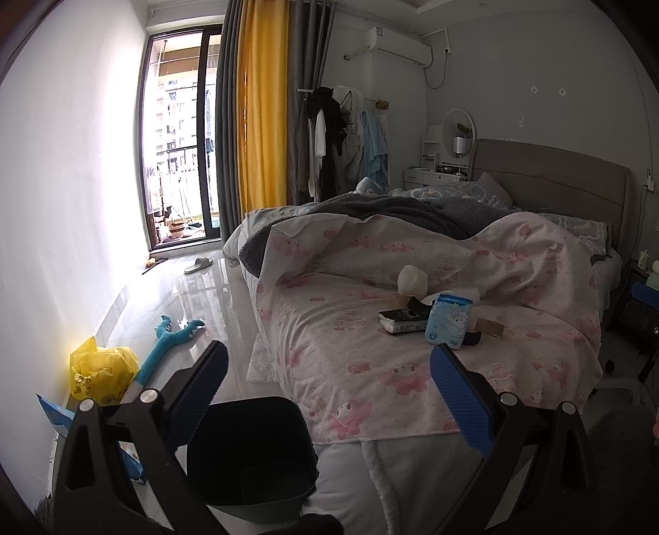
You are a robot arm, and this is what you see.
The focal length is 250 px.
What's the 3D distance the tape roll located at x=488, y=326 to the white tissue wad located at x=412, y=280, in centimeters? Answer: About 17.3cm.
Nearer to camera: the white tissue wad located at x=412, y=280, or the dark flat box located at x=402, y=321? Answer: The dark flat box is closest.
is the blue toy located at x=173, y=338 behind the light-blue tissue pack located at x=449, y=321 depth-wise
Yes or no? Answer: yes
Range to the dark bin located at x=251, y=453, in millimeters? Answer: 497mm or so.
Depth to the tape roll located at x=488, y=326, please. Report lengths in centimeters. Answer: Maybe 31.8cm.
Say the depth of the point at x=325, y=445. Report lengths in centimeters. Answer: About 27.9cm from the camera.
